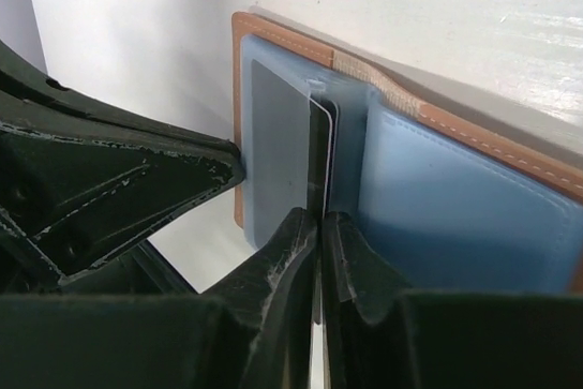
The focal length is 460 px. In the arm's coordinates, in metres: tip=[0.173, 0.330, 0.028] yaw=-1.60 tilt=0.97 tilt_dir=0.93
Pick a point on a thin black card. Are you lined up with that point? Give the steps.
Thin black card: pixel (319, 150)
Going straight down, the gripper lands at: (320, 219)
Error right in the picture ≈ -0.004 m
Error up in the picture ≈ 0.022 m
Picture right, in the arm's axes = (cos(yaw), sin(yaw)) = (cos(-1.60), sin(-1.60)) = (-0.029, -1.000)
Picture up, in the arm's axes = (-sin(yaw), cos(yaw)) = (1.000, -0.029)
Move = error right · picture right + error up · picture up = -0.004 · (-0.029, -1.000) + 0.022 · (1.000, -0.029) = (0.022, 0.003) m
New position = tip + move = (0.173, 0.330) + (0.022, 0.003) = (0.195, 0.333) m
Distance to move = √(0.022² + 0.003²) = 0.022 m
Lined up (within 0.02 m)? 0.022 ≥ 0.02, so no
